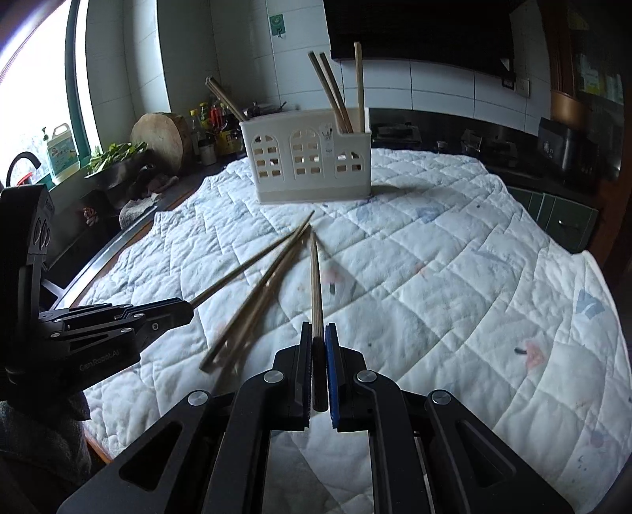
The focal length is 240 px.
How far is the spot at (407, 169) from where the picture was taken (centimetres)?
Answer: 46.8cm.
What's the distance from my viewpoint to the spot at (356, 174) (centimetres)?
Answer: 34.4cm.
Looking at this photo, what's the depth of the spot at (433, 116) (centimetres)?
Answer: 87.8cm.
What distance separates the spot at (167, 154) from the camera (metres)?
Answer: 0.700m.
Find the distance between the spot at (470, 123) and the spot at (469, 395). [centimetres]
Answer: 124.0cm.
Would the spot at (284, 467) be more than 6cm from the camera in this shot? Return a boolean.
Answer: True
